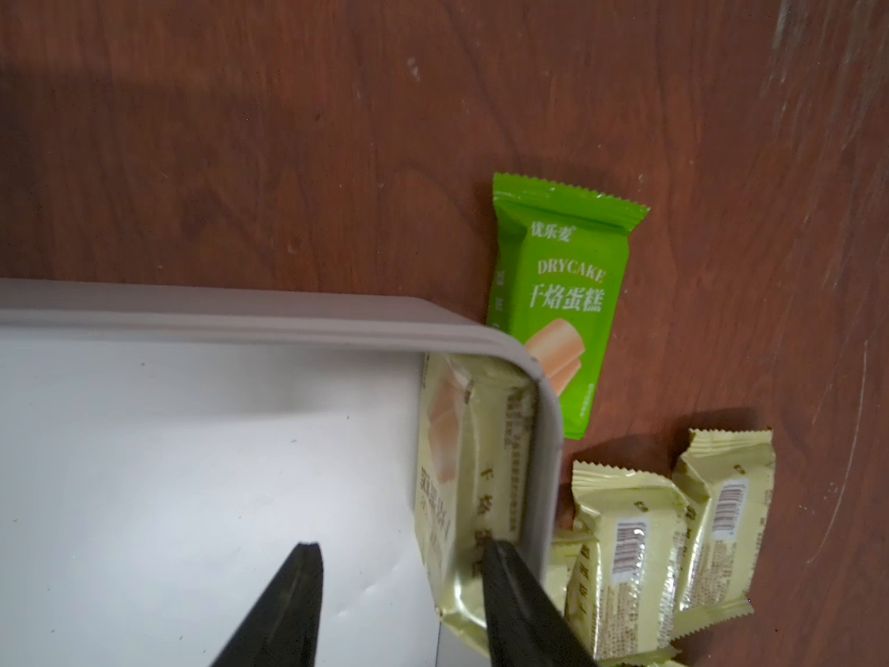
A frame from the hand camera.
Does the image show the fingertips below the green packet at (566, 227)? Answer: Yes.
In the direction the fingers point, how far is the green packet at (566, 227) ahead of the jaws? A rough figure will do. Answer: About 3 inches along the axis.
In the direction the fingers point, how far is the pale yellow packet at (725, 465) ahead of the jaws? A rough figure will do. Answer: About 3 inches along the axis.
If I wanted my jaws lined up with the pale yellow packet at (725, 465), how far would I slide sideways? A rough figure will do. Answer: 5 inches right, more or less.
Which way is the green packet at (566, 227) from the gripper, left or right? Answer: Right, no doubt.
